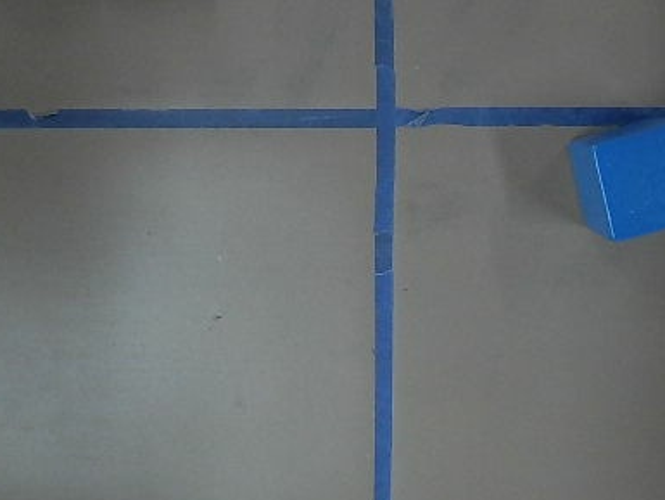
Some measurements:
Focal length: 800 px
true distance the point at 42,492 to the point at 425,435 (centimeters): 22.9
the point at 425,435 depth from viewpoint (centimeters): 46.2
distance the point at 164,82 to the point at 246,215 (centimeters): 8.2
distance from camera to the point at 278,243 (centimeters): 44.7
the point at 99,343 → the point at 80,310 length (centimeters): 2.1
